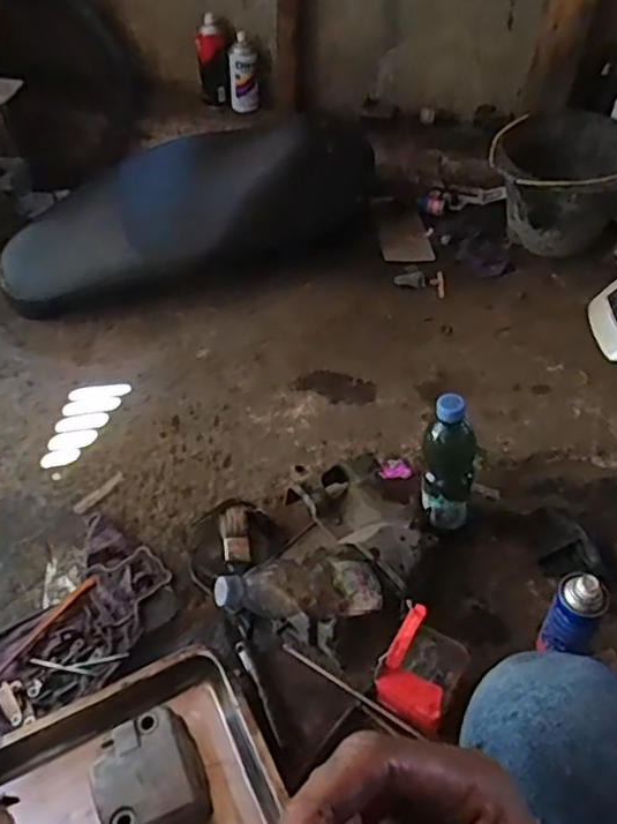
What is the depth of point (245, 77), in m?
1.480
